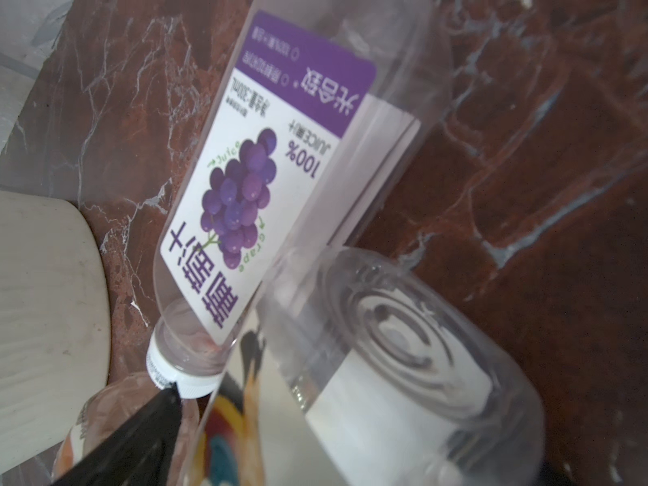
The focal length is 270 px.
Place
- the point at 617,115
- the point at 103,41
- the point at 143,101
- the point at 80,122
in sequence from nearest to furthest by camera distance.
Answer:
the point at 617,115 < the point at 143,101 < the point at 103,41 < the point at 80,122

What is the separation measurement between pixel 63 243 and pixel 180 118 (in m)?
0.156

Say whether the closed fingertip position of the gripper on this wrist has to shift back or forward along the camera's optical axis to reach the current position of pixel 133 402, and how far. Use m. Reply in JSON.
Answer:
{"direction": "forward", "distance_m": 0.035}

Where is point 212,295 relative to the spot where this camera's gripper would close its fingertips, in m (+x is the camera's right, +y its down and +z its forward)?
(-0.034, -0.033, 0.004)

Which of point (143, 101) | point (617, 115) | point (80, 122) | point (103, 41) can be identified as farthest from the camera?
point (80, 122)

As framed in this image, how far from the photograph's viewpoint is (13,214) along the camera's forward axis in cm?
20.7

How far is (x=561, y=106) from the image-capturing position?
0.277ft

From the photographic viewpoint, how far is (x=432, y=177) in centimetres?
10.1

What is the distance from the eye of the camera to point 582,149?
8.2 centimetres

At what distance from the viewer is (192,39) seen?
0.538ft

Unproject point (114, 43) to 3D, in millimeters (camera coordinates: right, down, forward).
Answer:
(-167, -149, 209)

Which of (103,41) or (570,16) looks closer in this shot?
(570,16)

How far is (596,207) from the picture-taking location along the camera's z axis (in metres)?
0.081

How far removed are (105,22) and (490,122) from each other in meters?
0.298

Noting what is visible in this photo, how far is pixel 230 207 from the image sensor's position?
0.096 m

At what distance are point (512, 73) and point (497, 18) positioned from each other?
1.8 cm

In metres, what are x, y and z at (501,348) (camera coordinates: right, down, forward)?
(0.057, 0.032, 0.091)

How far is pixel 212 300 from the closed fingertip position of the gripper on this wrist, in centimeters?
4.7

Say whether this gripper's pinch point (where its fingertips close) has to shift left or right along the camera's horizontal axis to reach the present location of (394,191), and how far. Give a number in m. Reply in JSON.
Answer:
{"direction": "right", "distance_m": 0.033}

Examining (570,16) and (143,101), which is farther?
(143,101)

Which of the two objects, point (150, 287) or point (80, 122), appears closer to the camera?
point (150, 287)

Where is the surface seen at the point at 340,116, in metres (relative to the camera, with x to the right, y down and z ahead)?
(0.004, -0.033, 0.075)

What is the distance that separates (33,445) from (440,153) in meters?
0.339

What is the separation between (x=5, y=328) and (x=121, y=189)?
116 millimetres

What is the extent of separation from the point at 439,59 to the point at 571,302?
84 millimetres

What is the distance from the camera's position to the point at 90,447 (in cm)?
11.3

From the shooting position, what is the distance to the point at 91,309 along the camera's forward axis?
0.212 metres
